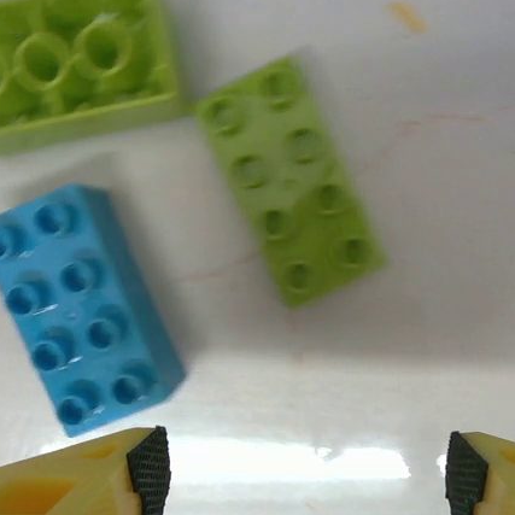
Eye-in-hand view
Suppose someone nudged the flipped green brick @ (46, 70) closer to the gripper. In the camera's view, would it shift left or right? Answer: Right
If this photo were flipped top to bottom, which half would the blue brick @ (77, 306) appear in, left or right? Answer: Left
To get closer to the blue brick @ (77, 306), which way should the gripper slide sideways in the camera's view, right or left? Answer: Left
To separate the flipped green brick @ (46, 70) from the gripper, is it good advice to move the flipped green brick @ (46, 70) toward the camera image's left? Answer: Yes
Using the usual image convention with the origin at the top-left corner, which has a greater row index: the blue brick @ (77, 306) or the flipped green brick @ (46, 70)? Answer: The blue brick
